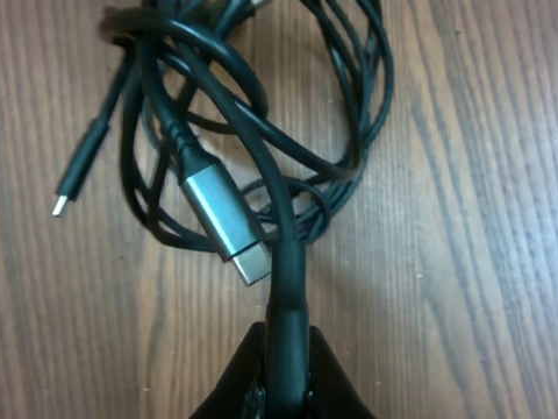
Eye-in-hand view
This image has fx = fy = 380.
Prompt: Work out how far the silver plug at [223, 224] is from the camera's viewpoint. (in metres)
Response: 0.095

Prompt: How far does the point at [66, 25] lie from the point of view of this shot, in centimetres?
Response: 23.6

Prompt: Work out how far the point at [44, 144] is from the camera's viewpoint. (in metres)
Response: 0.232

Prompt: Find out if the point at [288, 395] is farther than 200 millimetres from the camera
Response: No.

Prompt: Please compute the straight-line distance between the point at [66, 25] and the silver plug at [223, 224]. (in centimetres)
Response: 21.8

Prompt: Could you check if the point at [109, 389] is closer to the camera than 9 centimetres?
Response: No.

